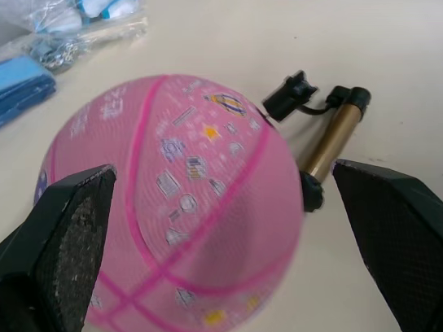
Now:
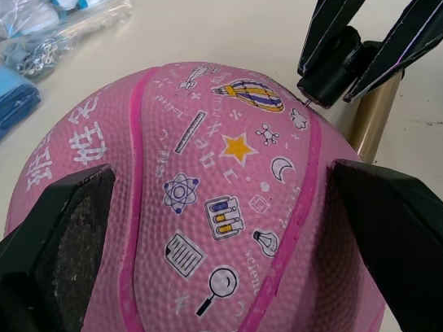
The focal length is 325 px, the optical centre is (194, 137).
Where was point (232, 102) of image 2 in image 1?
[213, 105]
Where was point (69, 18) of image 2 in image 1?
[92, 25]
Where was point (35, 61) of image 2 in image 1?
[56, 56]
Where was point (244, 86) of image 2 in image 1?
[223, 97]
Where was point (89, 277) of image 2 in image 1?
on the gripper
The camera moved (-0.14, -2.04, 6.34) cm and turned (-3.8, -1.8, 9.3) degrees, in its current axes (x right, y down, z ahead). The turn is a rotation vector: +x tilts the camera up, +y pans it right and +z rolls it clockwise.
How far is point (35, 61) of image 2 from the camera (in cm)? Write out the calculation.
Same point in image 1: (56, 56)
Lens distortion: small
Corrected for the turn = (56, 56) rotated by (3.8, 1.8, -9.3) degrees = (53, 57)
Shift in x = 53 - 35 = 18 px
Pixels from centre = 53 - 194 = -141 px
Depth = (focal length * move right - pixels from centre * move ahead) / shift = (325 * (-0.14) - (-141) * 6.34) / 18 = (-45.5 - (-893.94)) / 18 = 848.44 / 18 = 47.1 cm
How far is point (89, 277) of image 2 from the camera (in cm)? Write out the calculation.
Same point in image 1: it moves with the camera, so can't triangulate
Estimated depth ~ 7.8 cm
